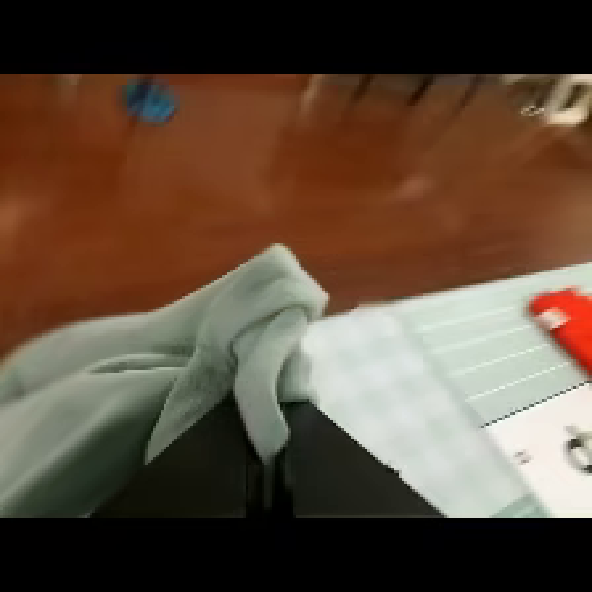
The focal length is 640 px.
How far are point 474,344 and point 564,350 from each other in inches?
8.23

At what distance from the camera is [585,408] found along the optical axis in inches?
44.01

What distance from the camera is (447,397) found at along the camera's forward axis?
999 mm

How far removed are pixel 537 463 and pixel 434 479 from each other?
209mm

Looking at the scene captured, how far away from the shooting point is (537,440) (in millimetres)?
1011

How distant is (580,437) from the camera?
105.7 centimetres

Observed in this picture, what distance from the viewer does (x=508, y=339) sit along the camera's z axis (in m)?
1.169

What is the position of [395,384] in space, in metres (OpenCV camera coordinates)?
(0.183, 0.120, 0.974)

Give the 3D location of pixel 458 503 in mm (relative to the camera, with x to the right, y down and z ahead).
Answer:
(248, 268, 861)

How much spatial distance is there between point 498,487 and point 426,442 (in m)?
0.119

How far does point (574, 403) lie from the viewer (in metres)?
1.116

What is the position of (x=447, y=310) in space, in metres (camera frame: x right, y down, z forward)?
(0.313, 0.008, 1.157)

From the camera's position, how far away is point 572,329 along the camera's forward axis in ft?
3.879

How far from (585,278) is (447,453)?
2.462 ft

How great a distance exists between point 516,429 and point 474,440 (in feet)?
0.328

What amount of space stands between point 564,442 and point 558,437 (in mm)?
11

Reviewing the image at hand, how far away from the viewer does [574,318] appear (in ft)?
3.983

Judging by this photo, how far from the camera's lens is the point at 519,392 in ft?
3.526
